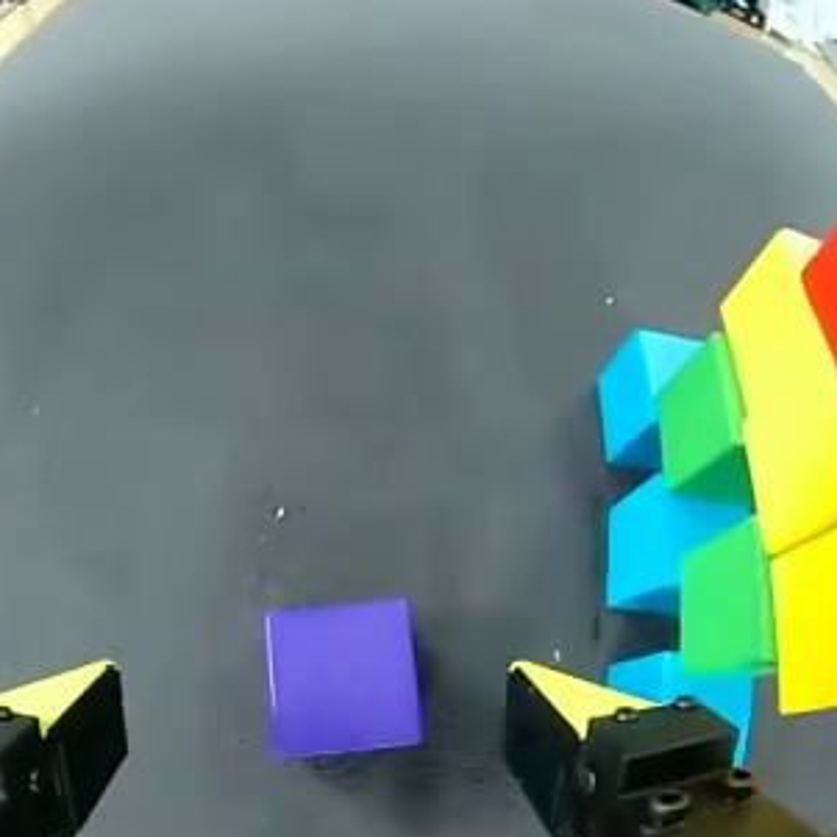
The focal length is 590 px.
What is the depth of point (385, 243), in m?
0.194
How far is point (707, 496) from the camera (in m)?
0.121
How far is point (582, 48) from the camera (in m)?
0.276
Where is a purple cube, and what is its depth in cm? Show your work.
Pixel: (346, 693)
Endpoints: (271, 685), (415, 673)
Size in the image = sqrt((415 - 271)^2 + (685 - 673)^2) = 144 px
Physical size ≈ 2.8 cm
Distance = focal length * physical size / size in the image = 590 * 2.8 / 144 = 11.5 cm
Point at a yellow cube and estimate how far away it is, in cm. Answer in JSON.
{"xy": [807, 471], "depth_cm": 8.0}
